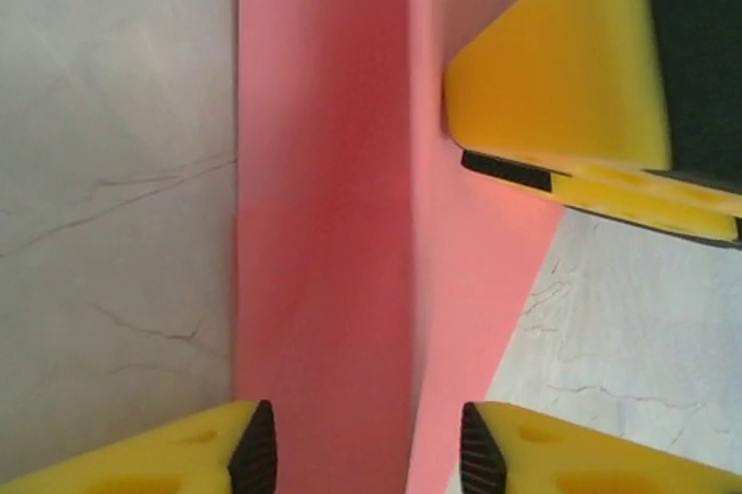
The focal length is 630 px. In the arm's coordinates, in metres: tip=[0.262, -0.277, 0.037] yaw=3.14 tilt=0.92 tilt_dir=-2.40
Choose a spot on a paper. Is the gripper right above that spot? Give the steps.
Paper: pixel (323, 131)
Spot straight below the gripper: (286, 413)
Offset right in the picture ≈ 0.007 m
Offset up in the picture ≈ 0.050 m
Picture right, in the arm's axes = (cos(yaw), sin(yaw)) = (cos(3.14), sin(3.14)) = (-1.000, 0.002)
Picture up, in the arm's axes = (-sin(yaw), cos(yaw)) = (-0.002, -1.000)
Move = offset right * picture right + offset up * picture up = 0.007 * (-1.000, 0.002) + 0.050 * (-0.002, -1.000) = (-0.007, -0.050) m
New position = tip + move = (0.262, -0.277) + (-0.007, -0.050) = (0.255, -0.327) m
Length of the move = sqrt((-0.007)^2 + (-0.050)^2) = 0.050 m
Lined up (within 0.02 m)? 0.050 >= 0.02, so no
